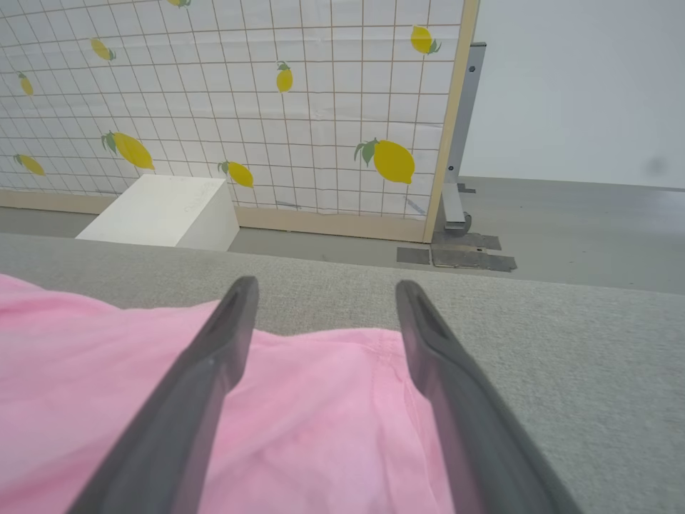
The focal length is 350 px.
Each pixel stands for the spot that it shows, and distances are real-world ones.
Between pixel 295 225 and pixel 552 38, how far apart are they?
0.620 m

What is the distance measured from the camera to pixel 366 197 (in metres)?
0.756

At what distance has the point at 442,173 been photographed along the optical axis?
0.694 m

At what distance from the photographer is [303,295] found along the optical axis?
243mm

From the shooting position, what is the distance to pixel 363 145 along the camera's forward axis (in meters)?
0.678

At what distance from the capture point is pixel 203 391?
0.069 meters

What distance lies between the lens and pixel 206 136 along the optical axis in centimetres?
71.3

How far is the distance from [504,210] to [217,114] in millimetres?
722

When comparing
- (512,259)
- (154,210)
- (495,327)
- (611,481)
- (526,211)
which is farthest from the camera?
(526,211)

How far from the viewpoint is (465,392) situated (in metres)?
0.072

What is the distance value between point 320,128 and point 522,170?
488 millimetres

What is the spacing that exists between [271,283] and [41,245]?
0.223m

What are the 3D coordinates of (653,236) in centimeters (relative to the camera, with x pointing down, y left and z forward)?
(-4.7, -71.7, 85.0)

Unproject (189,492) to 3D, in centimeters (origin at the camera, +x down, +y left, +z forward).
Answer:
(4.1, 2.7, 5.9)

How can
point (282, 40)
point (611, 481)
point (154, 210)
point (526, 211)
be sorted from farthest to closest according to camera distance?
point (526, 211) → point (154, 210) → point (282, 40) → point (611, 481)

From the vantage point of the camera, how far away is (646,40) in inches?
25.04

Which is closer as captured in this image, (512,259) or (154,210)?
(154,210)

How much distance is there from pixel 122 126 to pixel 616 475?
0.906 m

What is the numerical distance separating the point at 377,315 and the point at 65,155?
94.8 cm

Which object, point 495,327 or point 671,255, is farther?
point 671,255

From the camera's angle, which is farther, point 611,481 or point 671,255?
point 671,255

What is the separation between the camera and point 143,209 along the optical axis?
0.701 metres

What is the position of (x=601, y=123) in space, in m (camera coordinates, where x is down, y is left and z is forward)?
(-0.272, -0.528, 0.745)
